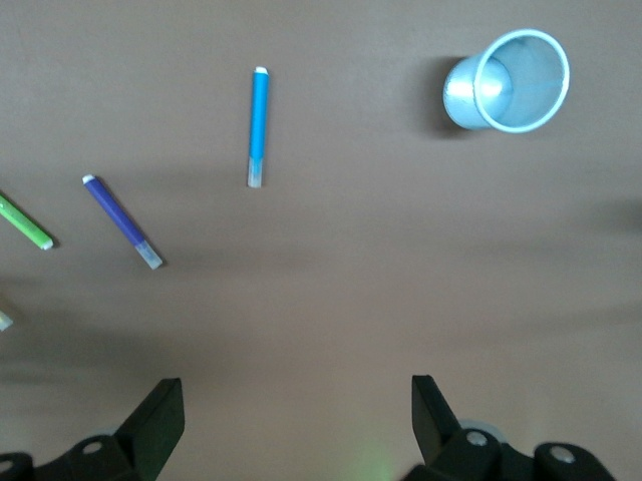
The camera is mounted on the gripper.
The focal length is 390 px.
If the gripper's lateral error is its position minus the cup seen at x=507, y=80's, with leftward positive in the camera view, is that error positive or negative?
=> positive
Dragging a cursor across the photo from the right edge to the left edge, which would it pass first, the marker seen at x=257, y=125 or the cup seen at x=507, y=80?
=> the cup
